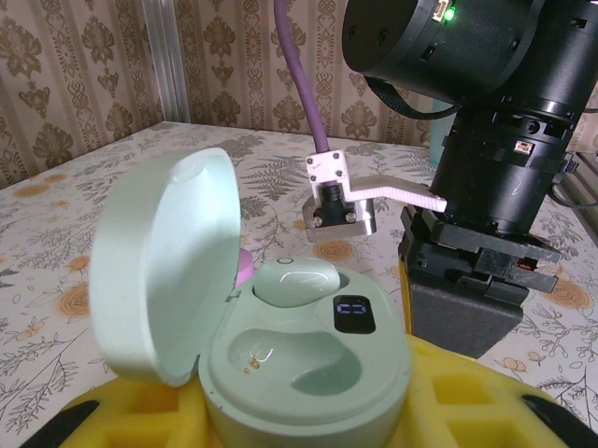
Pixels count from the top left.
dist the point at x=575, y=419 to the point at x=482, y=320?
(a) 63.8 centimeters (b) 29.5 centimeters (c) 13.7 centimeters (d) 137.8 centimeters
c
dist the point at x=33, y=271 to the point at x=126, y=290?
(a) 18.2 centimeters (b) 35.9 centimeters (c) 25.6 centimeters (d) 13.0 centimeters
b
dist the point at x=563, y=143 to the point at x=291, y=227?
(a) 26.8 centimeters (b) 12.7 centimeters
a
